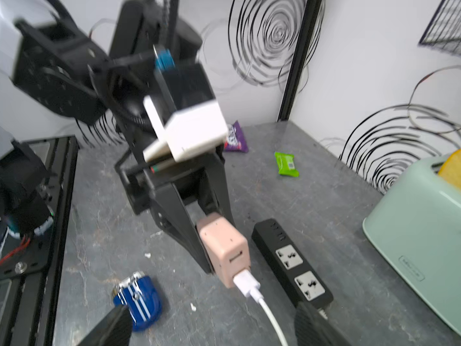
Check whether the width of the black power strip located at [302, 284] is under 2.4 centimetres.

No.

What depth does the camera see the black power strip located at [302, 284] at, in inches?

13

